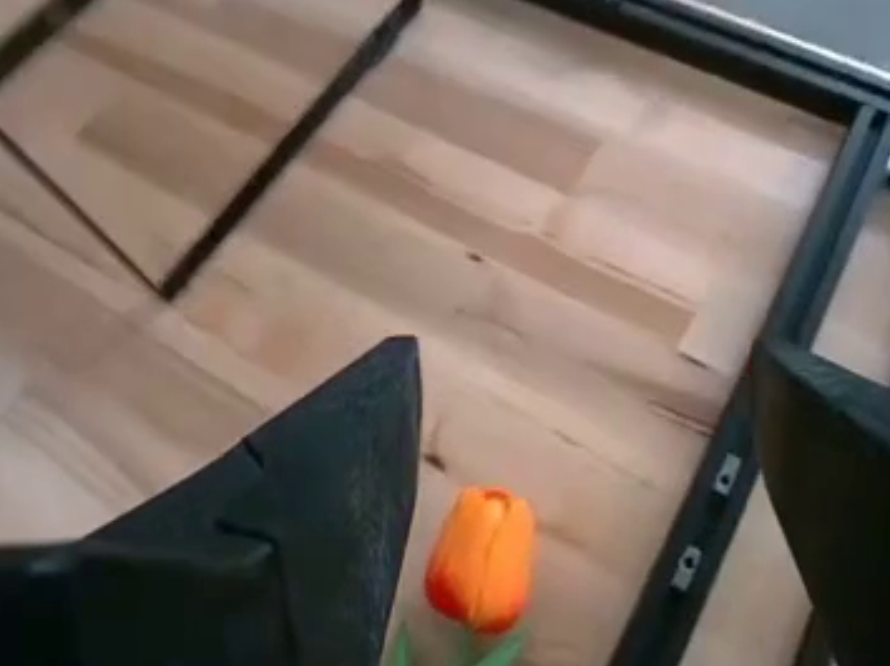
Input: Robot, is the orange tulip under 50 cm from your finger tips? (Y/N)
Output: Y
